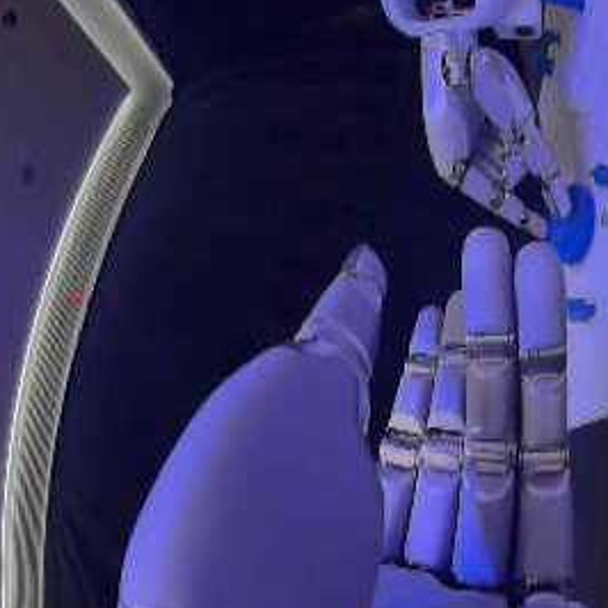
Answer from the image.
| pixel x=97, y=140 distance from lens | 1.403 m |
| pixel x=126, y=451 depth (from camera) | 0.881 m |
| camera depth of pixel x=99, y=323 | 1.167 m |
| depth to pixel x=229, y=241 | 0.946 m |
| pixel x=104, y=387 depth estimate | 1.028 m |
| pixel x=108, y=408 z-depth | 0.981 m |
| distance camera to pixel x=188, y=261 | 1.006 m |
